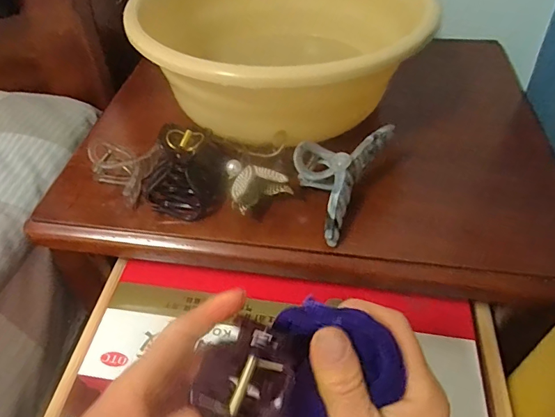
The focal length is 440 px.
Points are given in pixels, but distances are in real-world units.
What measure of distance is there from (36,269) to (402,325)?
38.9 centimetres

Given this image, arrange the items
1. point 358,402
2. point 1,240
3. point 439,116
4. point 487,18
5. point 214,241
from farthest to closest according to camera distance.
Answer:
point 487,18, point 439,116, point 1,240, point 214,241, point 358,402

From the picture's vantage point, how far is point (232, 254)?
0.373 metres

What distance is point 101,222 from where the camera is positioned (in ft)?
1.266

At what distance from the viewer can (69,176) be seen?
1.392 feet

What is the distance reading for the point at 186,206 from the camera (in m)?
0.397

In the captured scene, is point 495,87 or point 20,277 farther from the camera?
point 495,87

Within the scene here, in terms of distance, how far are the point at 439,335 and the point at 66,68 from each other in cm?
58.3

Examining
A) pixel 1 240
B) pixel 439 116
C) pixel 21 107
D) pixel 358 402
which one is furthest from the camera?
pixel 21 107

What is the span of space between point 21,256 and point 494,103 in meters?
0.549

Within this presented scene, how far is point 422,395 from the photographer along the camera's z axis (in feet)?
0.691

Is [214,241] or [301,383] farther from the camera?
[214,241]

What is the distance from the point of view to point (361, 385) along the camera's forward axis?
0.204 meters

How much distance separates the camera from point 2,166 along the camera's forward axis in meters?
0.477

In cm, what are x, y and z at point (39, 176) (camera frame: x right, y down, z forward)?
(-27.3, -3.7, 48.2)

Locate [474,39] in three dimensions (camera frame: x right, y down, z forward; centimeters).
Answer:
(27.7, -23.8, 63.4)

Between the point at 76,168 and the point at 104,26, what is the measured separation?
23.1cm

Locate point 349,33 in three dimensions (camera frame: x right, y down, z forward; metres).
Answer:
(0.086, -0.212, 0.535)

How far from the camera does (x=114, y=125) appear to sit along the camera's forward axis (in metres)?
0.504

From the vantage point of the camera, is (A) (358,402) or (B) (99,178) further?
(B) (99,178)

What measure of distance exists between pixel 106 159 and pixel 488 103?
16.98 inches

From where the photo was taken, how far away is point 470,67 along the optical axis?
57.6 cm

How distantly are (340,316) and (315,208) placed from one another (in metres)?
0.195
